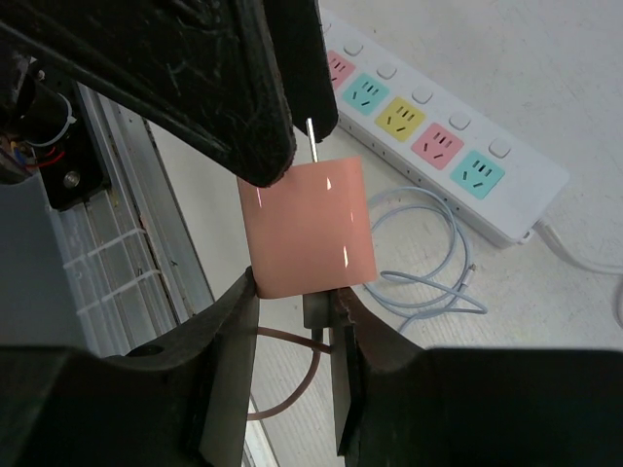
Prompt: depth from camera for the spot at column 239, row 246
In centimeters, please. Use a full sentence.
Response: From where the picture was taken, the spot at column 239, row 246 is about 37.6 cm away.

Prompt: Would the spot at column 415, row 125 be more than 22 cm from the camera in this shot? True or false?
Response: True.

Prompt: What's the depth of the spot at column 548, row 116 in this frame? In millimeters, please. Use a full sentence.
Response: The z-distance from the camera to the spot at column 548, row 116 is 353 mm.

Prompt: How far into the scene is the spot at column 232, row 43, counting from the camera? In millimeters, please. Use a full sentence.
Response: The depth of the spot at column 232, row 43 is 77 mm.

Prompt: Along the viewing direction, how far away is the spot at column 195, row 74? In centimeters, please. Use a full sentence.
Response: The spot at column 195, row 74 is at a depth of 8.1 cm.

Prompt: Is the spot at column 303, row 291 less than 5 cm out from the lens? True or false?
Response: False.

